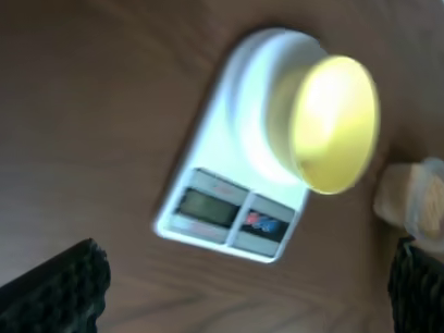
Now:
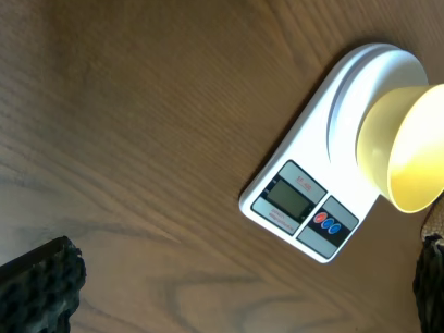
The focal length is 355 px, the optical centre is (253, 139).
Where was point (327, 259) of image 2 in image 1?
[272, 258]
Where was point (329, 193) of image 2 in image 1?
[251, 191]
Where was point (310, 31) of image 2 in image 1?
[189, 31]
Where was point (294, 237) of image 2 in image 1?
[226, 245]
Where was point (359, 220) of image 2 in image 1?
[295, 210]
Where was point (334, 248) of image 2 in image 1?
[276, 245]
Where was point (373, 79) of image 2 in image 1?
[267, 68]
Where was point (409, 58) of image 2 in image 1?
[303, 38]
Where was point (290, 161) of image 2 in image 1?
[196, 170]
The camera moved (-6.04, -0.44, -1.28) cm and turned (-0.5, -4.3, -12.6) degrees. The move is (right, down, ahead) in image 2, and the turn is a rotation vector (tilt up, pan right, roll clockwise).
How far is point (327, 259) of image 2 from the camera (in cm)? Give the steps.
Match in image 1: (272, 258)
Lens distortion: small
Without the rotation = (272, 258) rotated by (0.5, 4.3, 12.6) degrees = (272, 259)
Disparity in x = 272 − 327 = -55 px
Pixels from centre = 272 − 253 = 19 px
Depth = (focal length × move right − pixels from centre × move ahead) / disparity = (355 × (-6.04) − 19 × (-1.28)) / (-55) = (-2144.2 − (-24.32)) / (-55) = -2119.88 / (-55) = 38.5 cm
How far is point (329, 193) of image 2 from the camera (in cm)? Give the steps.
Match in image 1: (251, 191)
Lens distortion: small
Without the rotation = (251, 191) rotated by (0.5, 4.3, 12.6) degrees = (266, 189)
Disparity in x = 266 − 329 = -63 px
Pixels from centre = 266 − 253 = 13 px
Depth = (focal length × move right − pixels from centre × move ahead) / disparity = (355 × (-6.04) − 13 × (-1.28)) / (-63) = (-2144.2 − (-16.64)) / (-63) = -2127.56 / (-63) = 33.8 cm
